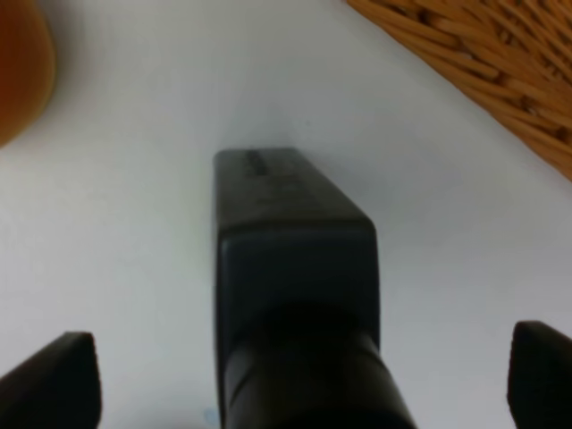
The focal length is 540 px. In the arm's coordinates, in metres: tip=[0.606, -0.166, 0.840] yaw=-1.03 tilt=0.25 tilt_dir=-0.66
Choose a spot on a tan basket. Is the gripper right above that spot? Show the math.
Tan basket: pixel (497, 62)
Where the gripper would land: (236, 221)
Offset right in the picture ~ 0.060 m
Offset up in the picture ~ 0.061 m
Picture right, in the arm's axes = (cos(yaw), sin(yaw)) = (cos(-1.03), sin(-1.03)) = (0.515, -0.857)
Picture up, in the arm's axes = (-sin(yaw), cos(yaw)) = (0.857, 0.515)
Move = offset right * picture right + offset up * picture up = 0.060 * (0.515, -0.857) + 0.061 * (0.857, 0.515) = (0.083, -0.020) m
Target = tip + move = (0.606, -0.166) + (0.083, -0.020) = (0.689, -0.186) m
Length of the move = sqrt(0.083**2 + (-0.020)**2) = 0.085 m
Lined up (within 0.02 m)? 0.085 >= 0.02, so no
